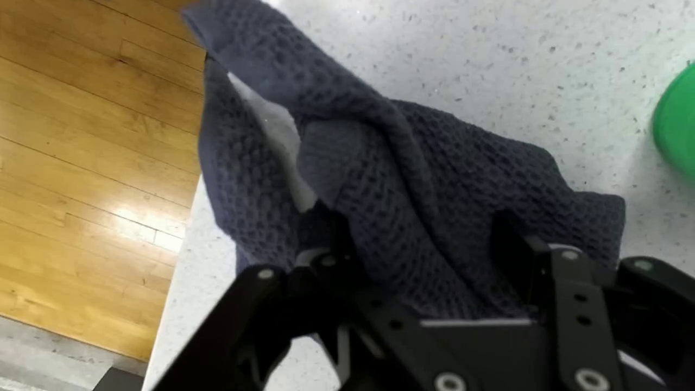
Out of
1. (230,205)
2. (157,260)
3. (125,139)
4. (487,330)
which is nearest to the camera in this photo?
(487,330)

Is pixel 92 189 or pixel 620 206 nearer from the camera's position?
pixel 620 206

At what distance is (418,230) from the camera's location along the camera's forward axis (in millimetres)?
138

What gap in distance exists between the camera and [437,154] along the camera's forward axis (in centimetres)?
15.5

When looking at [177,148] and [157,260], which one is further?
[157,260]

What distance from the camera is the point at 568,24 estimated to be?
165mm

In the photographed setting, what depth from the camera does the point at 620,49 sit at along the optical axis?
0.168m

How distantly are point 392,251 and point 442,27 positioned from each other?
0.329 ft

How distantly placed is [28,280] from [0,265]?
0.096 metres

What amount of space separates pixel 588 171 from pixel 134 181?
124.6 centimetres

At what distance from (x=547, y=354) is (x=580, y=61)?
0.138 metres

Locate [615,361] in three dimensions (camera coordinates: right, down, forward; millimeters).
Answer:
(49, 32, 73)

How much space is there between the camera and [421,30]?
0.169m

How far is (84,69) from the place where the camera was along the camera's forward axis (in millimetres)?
1048

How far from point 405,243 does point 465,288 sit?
0.039 m

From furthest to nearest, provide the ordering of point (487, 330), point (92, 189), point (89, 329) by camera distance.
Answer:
1. point (89, 329)
2. point (92, 189)
3. point (487, 330)

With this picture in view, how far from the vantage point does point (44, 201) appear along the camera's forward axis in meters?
1.224

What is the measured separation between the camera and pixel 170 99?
1.068m

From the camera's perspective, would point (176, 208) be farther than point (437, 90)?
Yes

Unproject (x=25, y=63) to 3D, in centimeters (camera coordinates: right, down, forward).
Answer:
(-86.1, -33.6, 104.8)

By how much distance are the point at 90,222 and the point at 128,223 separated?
12.4 cm

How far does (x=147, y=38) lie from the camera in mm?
1005

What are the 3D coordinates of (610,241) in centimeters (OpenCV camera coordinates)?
(10.5, 2.1, 16.0)
